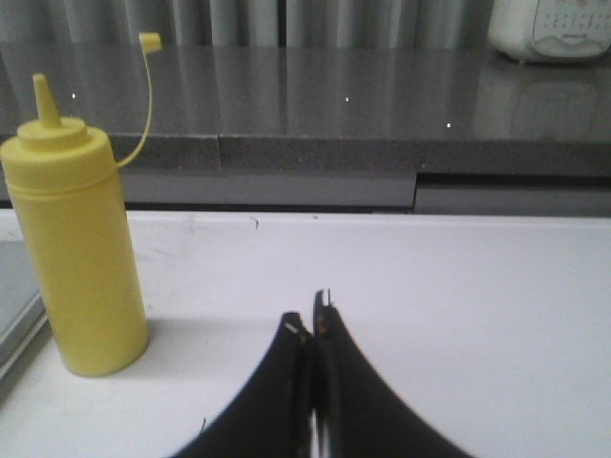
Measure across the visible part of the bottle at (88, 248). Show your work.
Physical size ~ 20.3 cm
Endpoints: (35, 76), (125, 364)
Size in the image = sqrt((125 - 35)**2 + (364 - 76)**2) = 302 px
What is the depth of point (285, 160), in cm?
52.9
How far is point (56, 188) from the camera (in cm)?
27.4
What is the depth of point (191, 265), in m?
0.470
